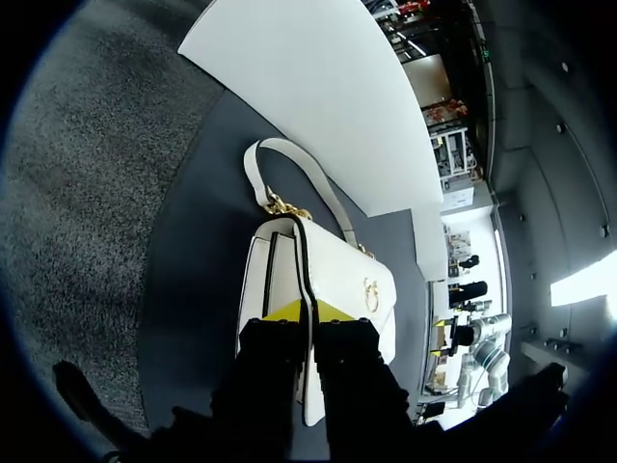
Q: Of pixel x=480, y=278 and pixel x=397, y=321, which has the smaller depth?
A: pixel x=397, y=321
Q: If you measured straight from pixel x=231, y=231 to pixel x=370, y=160 with a ruler, what would you get? Use centimeters. Roughly is fine. Digits only.
A: 18
Q: How much distance lies between pixel x=397, y=321 and pixel x=419, y=189, point to point? Use centimeters. Roughly is fine. Digits only.
A: 35
Q: In this picture, how far from the camera is pixel x=231, y=231? Use centimeters. Roughly is fine. Digits only.
A: 14
Q: Checking: how far is pixel x=370, y=160 from my camera right now? Use centimeters. Roughly is fine. Digits only.
A: 23
Q: What distance separates pixel x=157, y=157 from the camera? Use centimeters. Roughly is fine. Digits only.
A: 10
Q: Which of pixel x=419, y=189 and pixel x=146, y=190 is the camera farther from?
A: pixel x=419, y=189
